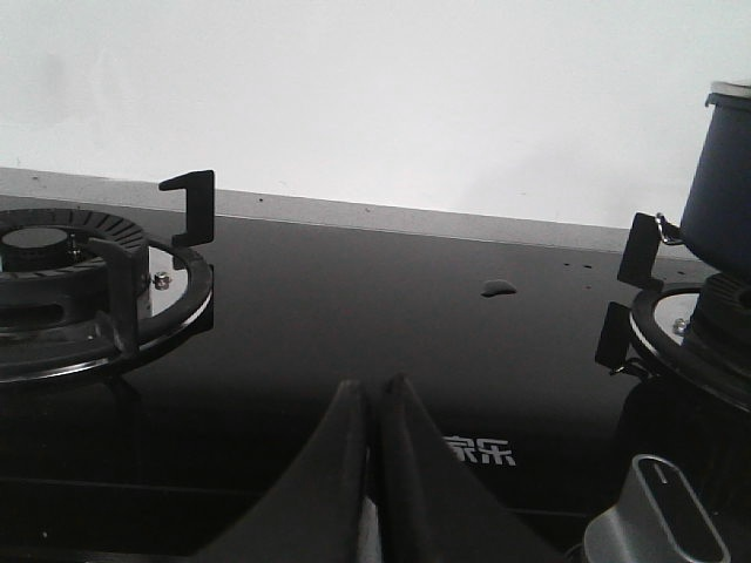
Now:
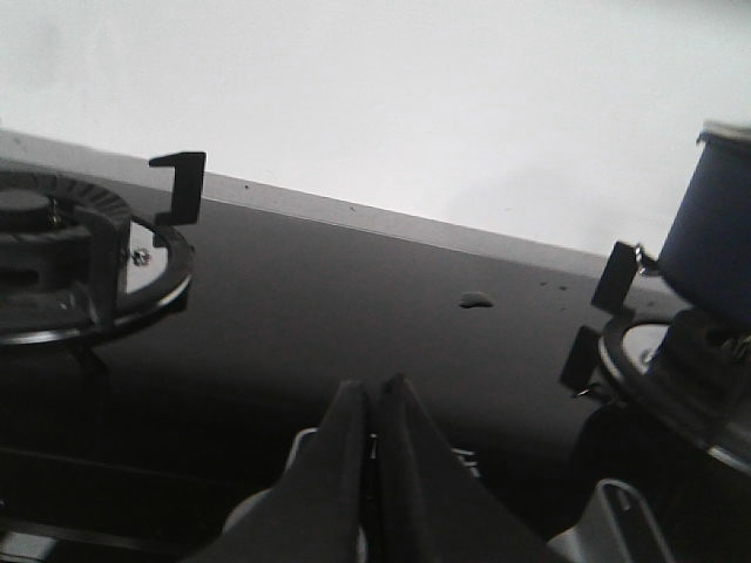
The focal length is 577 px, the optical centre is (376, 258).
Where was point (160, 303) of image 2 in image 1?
[184, 324]
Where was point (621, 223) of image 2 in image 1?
[640, 195]
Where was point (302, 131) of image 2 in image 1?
[308, 139]
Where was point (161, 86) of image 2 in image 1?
[166, 110]
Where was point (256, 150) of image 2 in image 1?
[265, 163]
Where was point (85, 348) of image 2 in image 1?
[115, 376]
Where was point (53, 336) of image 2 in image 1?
[83, 366]
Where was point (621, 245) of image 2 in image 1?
[641, 216]
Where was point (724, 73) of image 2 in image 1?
[731, 28]
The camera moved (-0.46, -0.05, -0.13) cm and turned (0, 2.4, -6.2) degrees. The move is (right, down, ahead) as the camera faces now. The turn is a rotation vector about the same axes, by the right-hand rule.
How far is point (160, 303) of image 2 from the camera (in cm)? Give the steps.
Same point in image 1: (184, 324)
Lens distortion: small
With the camera's turn undone = (184, 324) rotated by (0, -2.4, 6.2) degrees = (151, 302)
Disparity in x = 151 - 160 = -9 px, too small to triangulate
Estimated depth ≈ 30.7 cm
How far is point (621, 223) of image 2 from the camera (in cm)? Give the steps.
Same point in image 1: (640, 195)
Lens distortion: small
With the camera's turn undone = (640, 195) rotated by (0, -2.4, 6.2) degrees = (616, 223)
Disparity in x = 616 - 621 = -5 px, too small to triangulate
Estimated depth ≈ 58.9 cm
